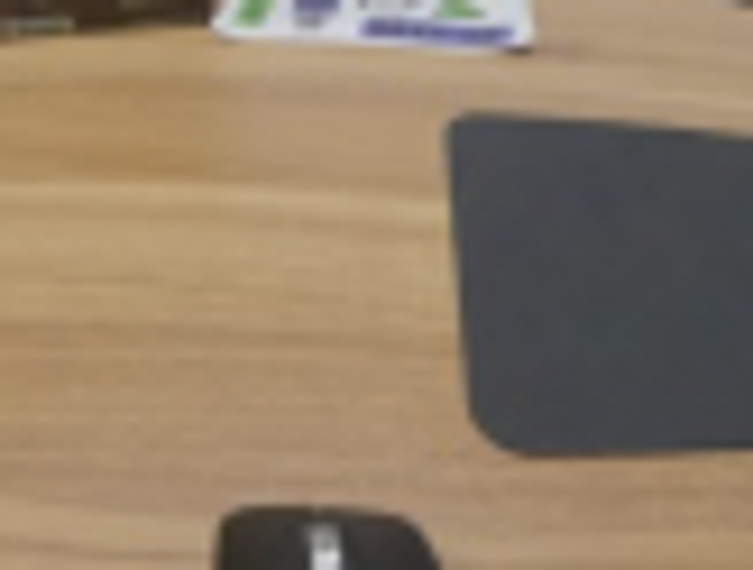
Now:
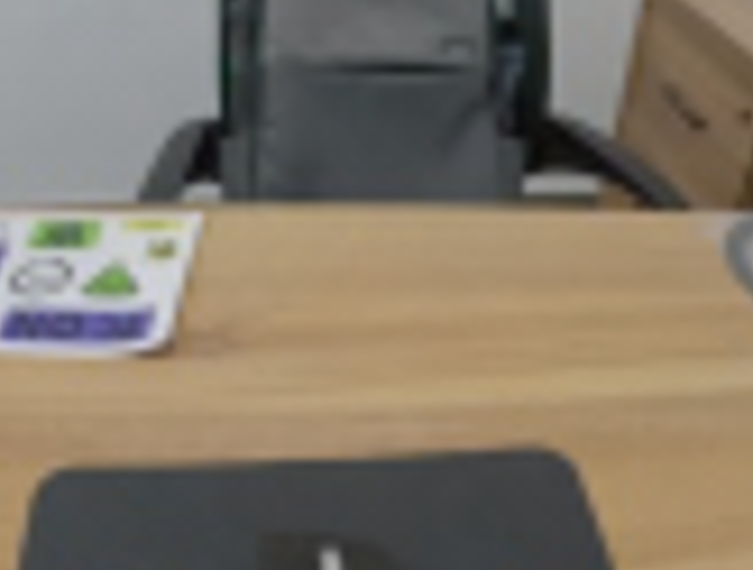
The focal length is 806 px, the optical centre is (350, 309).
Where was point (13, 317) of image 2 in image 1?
[372, 23]
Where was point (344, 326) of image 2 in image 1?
[669, 56]
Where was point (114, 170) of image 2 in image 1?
hidden
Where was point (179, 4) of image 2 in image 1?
out of view
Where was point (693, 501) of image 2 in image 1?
out of view
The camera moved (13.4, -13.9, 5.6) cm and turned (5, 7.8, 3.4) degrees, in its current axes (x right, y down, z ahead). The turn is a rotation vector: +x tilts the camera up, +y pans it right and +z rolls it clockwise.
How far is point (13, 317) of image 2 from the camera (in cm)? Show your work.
Match in image 1: (372, 23)
Lens distortion: too large to triangulate
Depth by eye ≈ 44.0 cm
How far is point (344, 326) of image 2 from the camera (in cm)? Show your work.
Match in image 1: (669, 56)
Lens distortion: too large to triangulate
Depth by eye ≈ 45.4 cm
